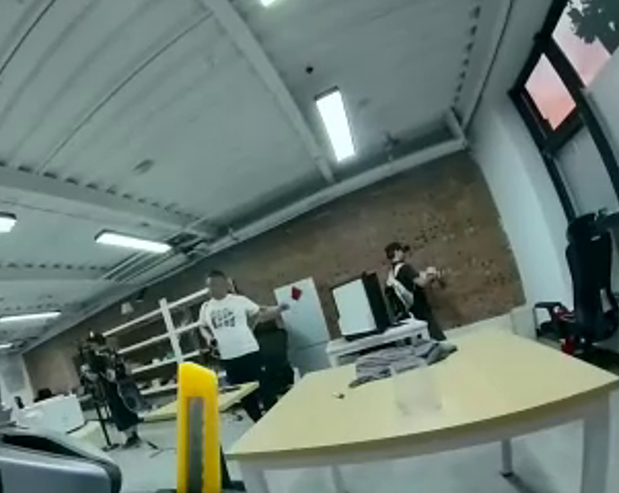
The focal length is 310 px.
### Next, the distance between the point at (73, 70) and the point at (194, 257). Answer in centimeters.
376.6 cm or so.

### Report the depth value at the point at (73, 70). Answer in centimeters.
Around 158.4 cm.

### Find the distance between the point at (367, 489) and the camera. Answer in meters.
I'd say 1.533 m.

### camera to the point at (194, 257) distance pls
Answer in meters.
About 5.053 m.

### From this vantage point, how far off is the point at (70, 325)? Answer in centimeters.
The depth is 430.7 cm.

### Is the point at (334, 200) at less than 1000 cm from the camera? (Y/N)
Y.

